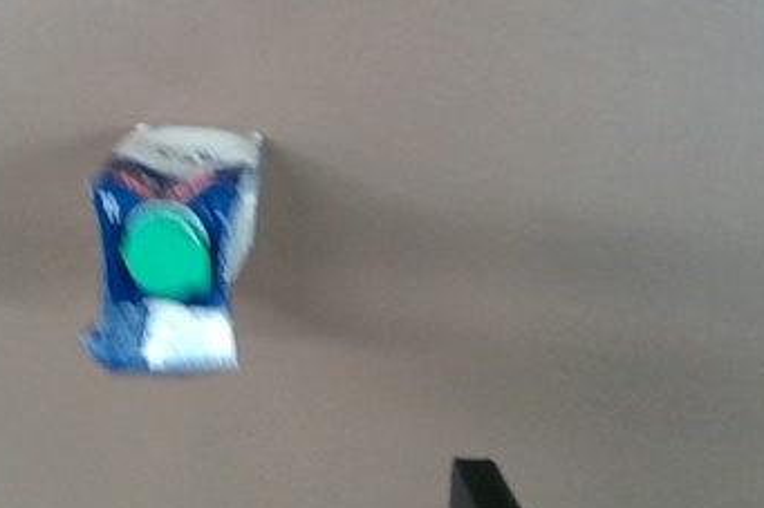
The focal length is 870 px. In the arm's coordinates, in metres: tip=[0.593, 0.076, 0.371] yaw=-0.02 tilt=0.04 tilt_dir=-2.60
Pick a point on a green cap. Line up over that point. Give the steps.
Green cap: pixel (162, 240)
Spot straight below the gripper: (249, 221)
Error right in the picture ≈ -0.030 m
Error up in the picture ≈ 0.008 m, after correcting for the viewing angle (in raw pixels, the point is below the landing spot)
Picture right, in the arm's axes = (cos(yaw), sin(yaw)) = (cos(-0.02), sin(-0.02)) = (1.000, -0.020)
Picture up, in the arm's axes = (-sin(yaw), cos(yaw)) = (0.020, 1.000)
Move = error right × picture right + error up × picture up = -0.030 × (1.000, -0.020) + 0.008 × (0.020, 1.000) = (-0.030, 0.009) m
New position = tip + move = (0.593, 0.076) + (-0.030, 0.009) = (0.563, 0.085) m
Distance to move = √((-0.030)² + 0.009²) = 0.031 m
Lined up already (within 0.02 m)? 0.031 ≥ 0.02, so no
